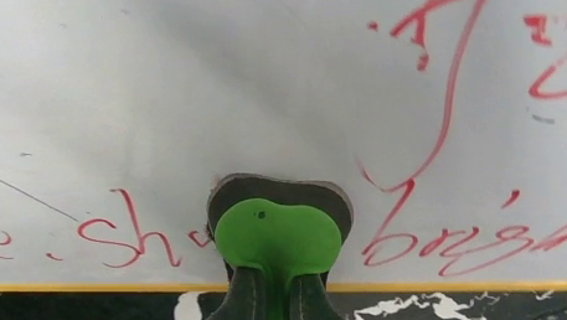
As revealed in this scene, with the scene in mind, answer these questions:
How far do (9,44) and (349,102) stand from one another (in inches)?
2.92

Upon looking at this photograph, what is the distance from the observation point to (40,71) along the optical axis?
0.121 meters

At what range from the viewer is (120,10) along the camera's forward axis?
0.359 feet

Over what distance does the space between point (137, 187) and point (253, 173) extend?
34 mm

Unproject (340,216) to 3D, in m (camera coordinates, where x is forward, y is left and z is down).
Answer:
(0.133, -0.014, 0.014)

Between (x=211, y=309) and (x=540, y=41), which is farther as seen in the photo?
(x=211, y=309)

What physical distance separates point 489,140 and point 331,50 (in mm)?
45

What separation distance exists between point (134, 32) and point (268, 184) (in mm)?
48

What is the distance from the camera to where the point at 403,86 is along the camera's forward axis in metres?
0.118

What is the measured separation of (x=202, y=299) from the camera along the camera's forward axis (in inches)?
8.52

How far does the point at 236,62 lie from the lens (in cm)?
11.6

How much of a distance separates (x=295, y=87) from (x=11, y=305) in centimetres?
18.6

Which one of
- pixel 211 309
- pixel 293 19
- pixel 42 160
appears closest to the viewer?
pixel 293 19

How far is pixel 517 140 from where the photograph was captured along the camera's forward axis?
127 mm

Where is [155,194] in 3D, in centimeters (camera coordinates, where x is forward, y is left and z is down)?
(14.9, 3.5, 1.0)

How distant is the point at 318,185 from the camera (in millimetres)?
139

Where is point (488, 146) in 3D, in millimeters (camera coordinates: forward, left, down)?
(129, -49, -3)

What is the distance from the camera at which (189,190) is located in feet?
0.482

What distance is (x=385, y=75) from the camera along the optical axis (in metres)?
0.116

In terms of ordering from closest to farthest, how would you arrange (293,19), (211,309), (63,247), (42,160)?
(293,19) < (42,160) < (63,247) < (211,309)

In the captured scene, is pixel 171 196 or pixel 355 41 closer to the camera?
pixel 355 41

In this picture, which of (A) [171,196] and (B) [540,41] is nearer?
(B) [540,41]
